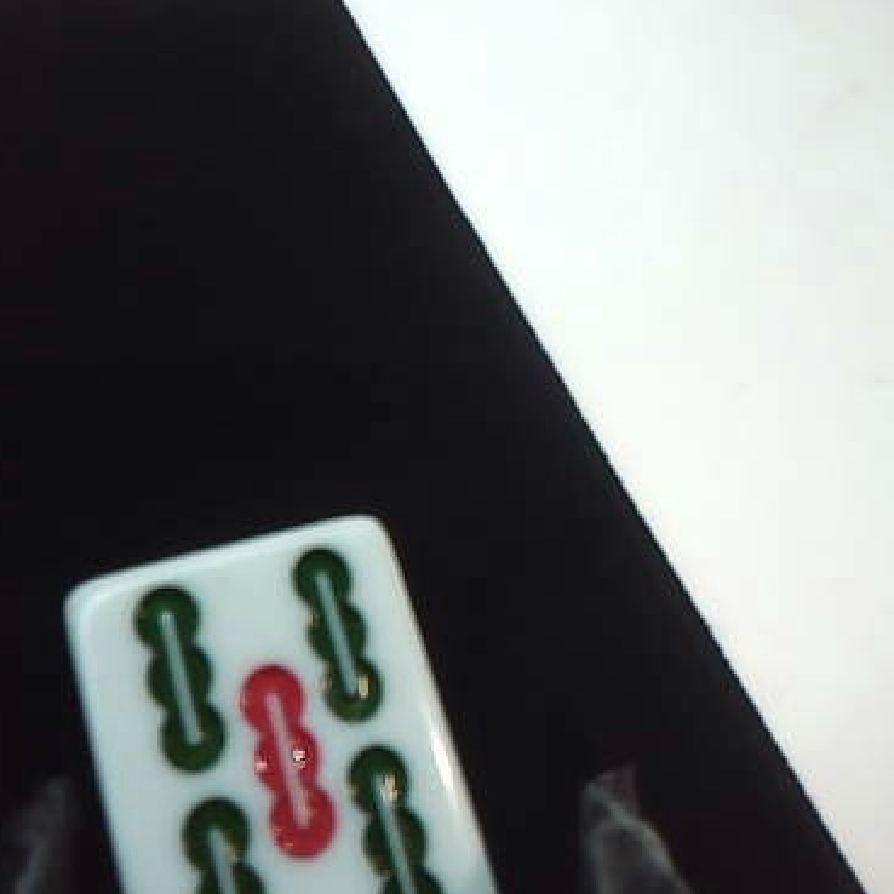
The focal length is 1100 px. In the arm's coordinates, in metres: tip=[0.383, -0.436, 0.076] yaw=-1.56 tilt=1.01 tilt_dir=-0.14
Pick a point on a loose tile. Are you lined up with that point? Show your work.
Loose tile: pixel (282, 761)
Spot straight below the gripper: (307, 855)
Error right in the picture ≈ -0.004 m
Error up in the picture ≈ 0.008 m
Picture right, in the arm's axes = (cos(yaw), sin(yaw)) = (cos(-1.56), sin(-1.56)) = (0.011, -1.000)
Picture up, in the arm's axes = (-sin(yaw), cos(yaw)) = (1.000, 0.011)
Move = error right × picture right + error up × picture up = -0.004 × (0.011, -1.000) + 0.008 × (1.000, 0.011) = (0.008, 0.004) m
New position = tip + move = (0.383, -0.436) + (0.008, 0.004) = (0.391, -0.432) m
Length of the move = √(0.008² + 0.004²) = 0.009 m
Lined up (within 0.02 m)? 0.009 < 0.02, so yes
